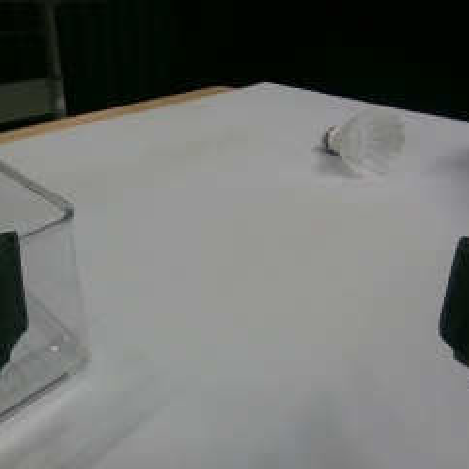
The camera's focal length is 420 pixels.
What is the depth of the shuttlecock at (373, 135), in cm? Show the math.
True size ≈ 5.9 cm
Edges: (346, 163), (394, 115)
Size in pixels = √((394 - 346)² + (163 - 115)²) = 68 px
Distance from the camera = focal length · true size / size in pixels = 420 · 5.9 / 68 = 36.4 cm
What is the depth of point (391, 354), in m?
0.20
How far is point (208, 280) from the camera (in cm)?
24.9
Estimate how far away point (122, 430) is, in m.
0.17
